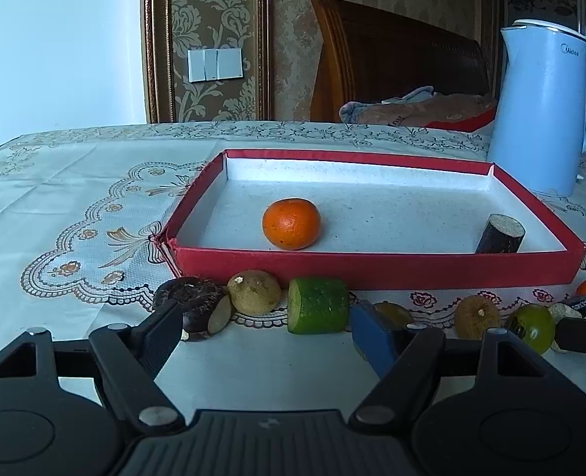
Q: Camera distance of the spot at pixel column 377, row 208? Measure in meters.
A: 0.350 m or so.
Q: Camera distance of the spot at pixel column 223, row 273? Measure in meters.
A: 0.229 m or so.
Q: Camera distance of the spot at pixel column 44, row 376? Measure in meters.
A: 0.065 m or so.
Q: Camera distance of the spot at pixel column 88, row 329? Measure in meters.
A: 0.191 m or so.
